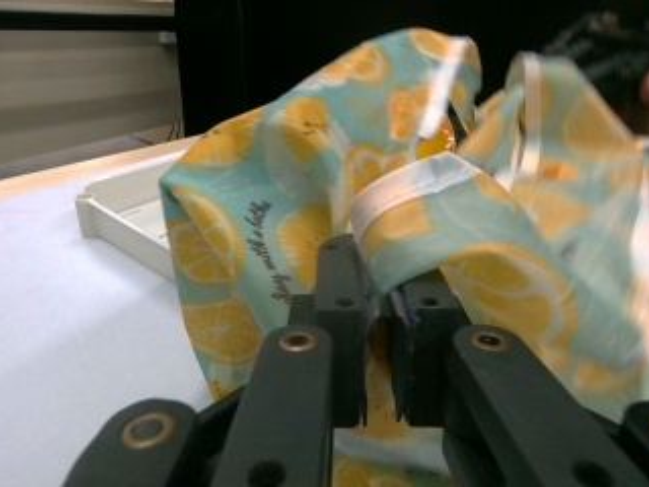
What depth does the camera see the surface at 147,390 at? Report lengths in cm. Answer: 26.2 cm
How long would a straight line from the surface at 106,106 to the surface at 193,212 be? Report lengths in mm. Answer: 1704 mm
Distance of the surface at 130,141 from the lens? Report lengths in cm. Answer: 173.3 cm
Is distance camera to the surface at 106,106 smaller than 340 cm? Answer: Yes
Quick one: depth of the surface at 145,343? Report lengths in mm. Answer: 291 mm
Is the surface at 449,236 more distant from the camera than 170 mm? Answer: No
